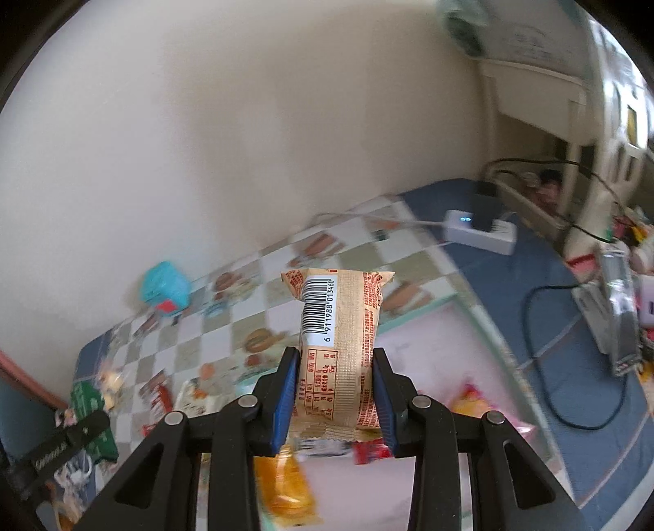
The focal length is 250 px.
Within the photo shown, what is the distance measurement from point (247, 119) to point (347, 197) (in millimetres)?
238

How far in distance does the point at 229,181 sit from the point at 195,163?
70 mm

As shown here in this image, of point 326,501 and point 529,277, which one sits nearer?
point 326,501

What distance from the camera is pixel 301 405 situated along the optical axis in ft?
0.33

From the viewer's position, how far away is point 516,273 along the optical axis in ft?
0.96

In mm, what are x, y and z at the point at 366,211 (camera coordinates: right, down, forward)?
(63, -142, 446)

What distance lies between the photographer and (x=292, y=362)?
0.335 ft

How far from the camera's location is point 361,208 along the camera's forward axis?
460 millimetres

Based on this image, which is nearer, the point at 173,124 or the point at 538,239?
the point at 173,124

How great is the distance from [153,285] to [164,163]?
22.6cm

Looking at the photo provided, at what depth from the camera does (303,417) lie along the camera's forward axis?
10.2 cm

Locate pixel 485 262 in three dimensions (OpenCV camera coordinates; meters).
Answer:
(0.228, -0.038, 0.321)

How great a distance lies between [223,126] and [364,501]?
0.53 meters

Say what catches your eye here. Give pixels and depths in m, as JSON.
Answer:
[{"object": "pale teal-rimmed tray", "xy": [436, 347], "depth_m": 0.271}, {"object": "tan barcoded wrapper", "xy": [339, 346], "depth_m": 0.108}, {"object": "plugged-in charger", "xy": [484, 206], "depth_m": 0.288}]

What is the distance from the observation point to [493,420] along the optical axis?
6.0 centimetres

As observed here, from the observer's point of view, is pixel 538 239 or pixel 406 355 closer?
pixel 406 355

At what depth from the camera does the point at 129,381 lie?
1.230 ft

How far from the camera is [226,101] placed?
0.28 m
